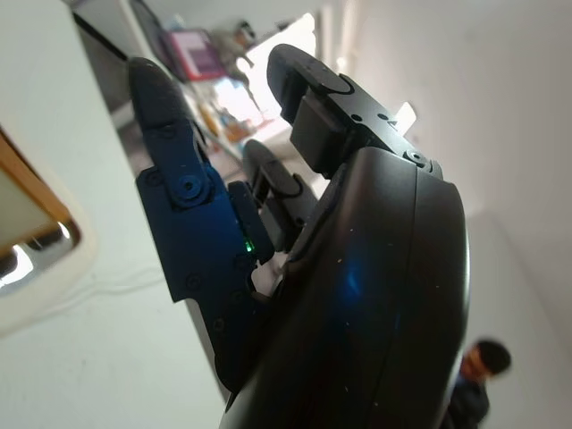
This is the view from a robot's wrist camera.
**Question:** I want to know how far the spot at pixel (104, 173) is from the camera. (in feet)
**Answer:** The z-distance from the camera to the spot at pixel (104, 173) is 1.7 feet.

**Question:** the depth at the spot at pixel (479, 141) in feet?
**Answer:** Measured from the camera, the spot at pixel (479, 141) is 8.6 feet away.

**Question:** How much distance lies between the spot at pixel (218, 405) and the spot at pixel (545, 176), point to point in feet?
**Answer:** Taking depth into account, the spot at pixel (218, 405) and the spot at pixel (545, 176) are 10.1 feet apart.

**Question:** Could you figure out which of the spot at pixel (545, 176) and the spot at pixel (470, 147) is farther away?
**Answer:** Of the spot at pixel (545, 176) and the spot at pixel (470, 147), the camera is farther from the spot at pixel (470, 147).

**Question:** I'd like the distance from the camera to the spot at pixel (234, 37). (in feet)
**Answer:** The distance from the camera to the spot at pixel (234, 37) is 9.0 feet.

